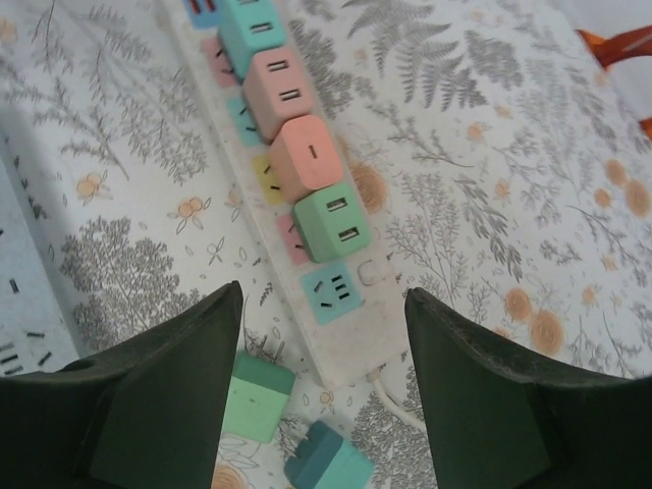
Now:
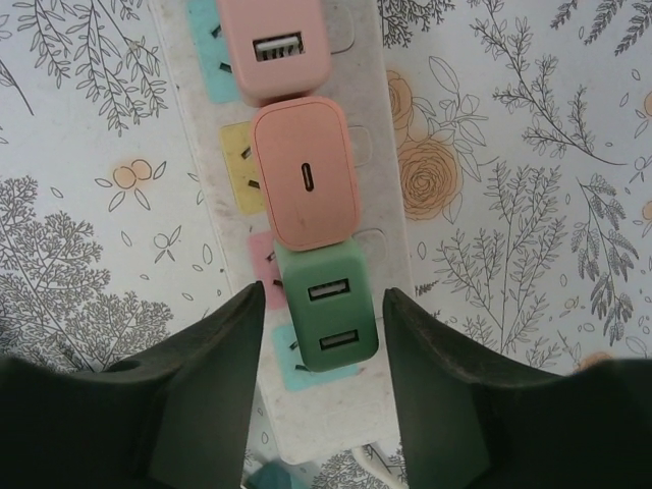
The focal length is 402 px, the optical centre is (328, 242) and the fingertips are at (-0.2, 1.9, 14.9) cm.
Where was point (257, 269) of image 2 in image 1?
[284, 238]
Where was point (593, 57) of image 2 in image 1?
[432, 115]
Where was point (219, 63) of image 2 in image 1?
[245, 127]
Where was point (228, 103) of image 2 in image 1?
[253, 146]
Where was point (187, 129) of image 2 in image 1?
[231, 164]
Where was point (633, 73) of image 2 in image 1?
[456, 120]
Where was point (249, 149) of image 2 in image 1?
[268, 168]
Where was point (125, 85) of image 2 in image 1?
[182, 157]
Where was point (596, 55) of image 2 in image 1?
[433, 113]
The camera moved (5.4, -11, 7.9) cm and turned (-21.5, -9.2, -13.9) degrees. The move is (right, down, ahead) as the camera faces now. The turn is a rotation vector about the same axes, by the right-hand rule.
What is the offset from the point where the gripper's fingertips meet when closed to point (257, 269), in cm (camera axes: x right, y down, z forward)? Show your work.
In image 1: (284, 238)
Lens distortion: small
Without the rotation = (284, 238) rotated by (21.5, 9.2, 13.9) degrees = (370, 77)
Parallax in y = 77 − 269 = -192 px
Pixels from centre = 77 − 242 = -165 px
Depth = (focal length × move down − pixels from centre × move ahead) / parallax = (402 × (-11) − (-165) × 7.9) / (-192) = (-4422 − (-1303.5)) / (-192) = -3118.5 / (-192) = 16.2 cm
Right of the camera = (x − centre x) × depth / focal length = (257 − 328) × 16.2 / 402 = -2.9 cm
Down from the camera = (y − centre y) × depth / focal length = (269 − 242) × 16.2 / 402 = 1.1 cm
From the fingertips = (right, down, depth) − fingertips = (-2.9, 1.1, 16.2) − (-0.2, 1.9, 14.9) = (-2.7, -0.8, 1.3) cm
Between the fingers? maybe
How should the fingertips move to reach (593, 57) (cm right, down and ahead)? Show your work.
In image 1: (432, 115)
Lens distortion: small
Without the rotation = (432, 115) rotated by (21.5, 9.2, 13.9) degrees = (595, -50)
Parallax in y = -50 − 57 = -107 px
Pixels from centre = -50 − 242 = -292 px
Depth = (focal length × move down − pixels from centre × move ahead) / parallax = (402 × (-11) − (-292) × 7.9) / (-107) = (-4422 − (-2306.8)) / (-107) = -2115.2 / (-107) = 19.8 cm
Right of the camera ≈ 13.3 cm
Down from the camera ≈ -9.2 cm
From the fingertips = (right, down, depth) − fingertips = (13.3, -9.2, 19.8) − (-0.2, 1.9, 14.9) = (13.5, -11.1, 4.9) cm
Between the fingers? no
